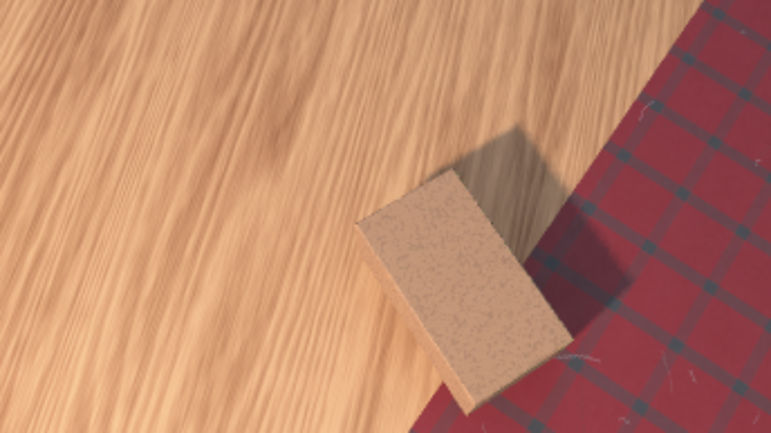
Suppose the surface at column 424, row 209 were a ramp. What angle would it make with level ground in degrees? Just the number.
0

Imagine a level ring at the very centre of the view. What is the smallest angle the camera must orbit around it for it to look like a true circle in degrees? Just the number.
21

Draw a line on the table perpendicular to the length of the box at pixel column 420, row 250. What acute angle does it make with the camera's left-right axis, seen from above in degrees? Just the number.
32

